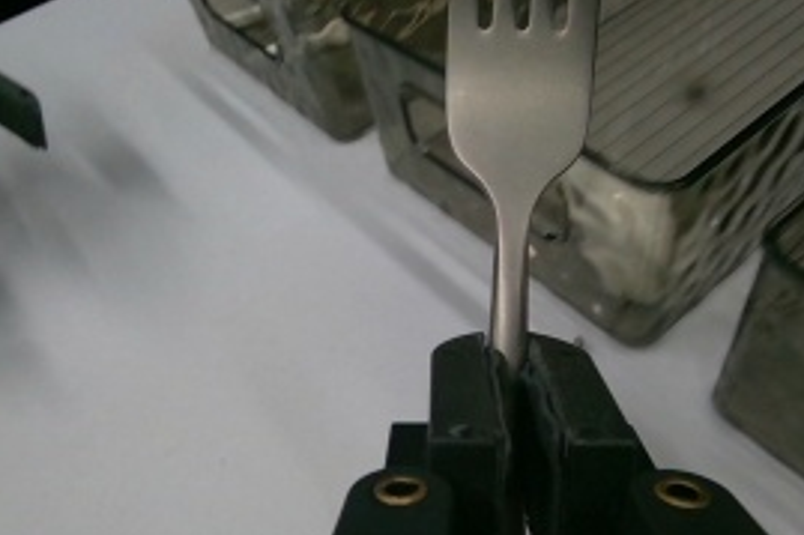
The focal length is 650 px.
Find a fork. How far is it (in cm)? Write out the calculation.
Location: (521, 67)
Edge pixels: (509, 368), (522, 28)
Size in the image = √((522 - 509)² + (368 - 28)²) = 340 px
True size ≈ 4.9 cm
Distance = focal length × true size / size in the image = 650 × 4.9 / 340 = 9.4 cm
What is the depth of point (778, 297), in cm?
15.5
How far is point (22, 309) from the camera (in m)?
0.290
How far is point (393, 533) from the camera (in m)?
0.061
